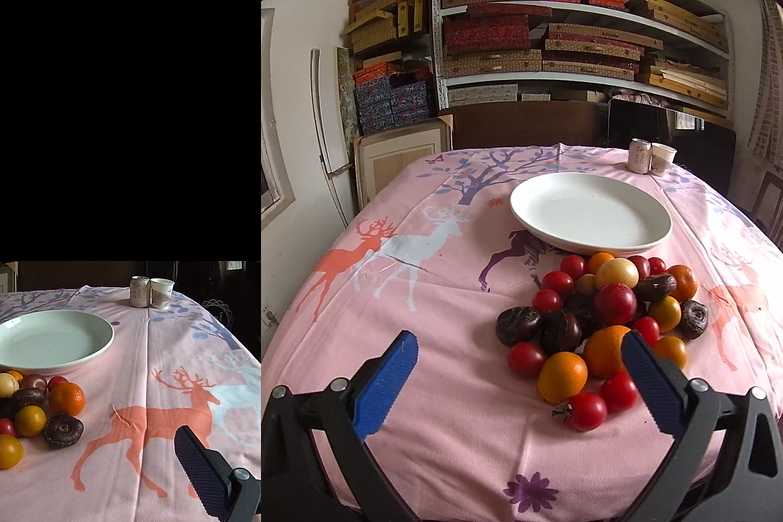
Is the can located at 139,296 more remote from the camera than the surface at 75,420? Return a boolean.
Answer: True
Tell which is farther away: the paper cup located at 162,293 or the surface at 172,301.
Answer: The surface at 172,301.
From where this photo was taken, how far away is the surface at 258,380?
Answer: 352 millimeters.
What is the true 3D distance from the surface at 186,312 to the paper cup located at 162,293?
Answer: 93 millimeters.
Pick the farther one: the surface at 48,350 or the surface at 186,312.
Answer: The surface at 186,312.
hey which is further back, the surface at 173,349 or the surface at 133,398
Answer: The surface at 173,349.
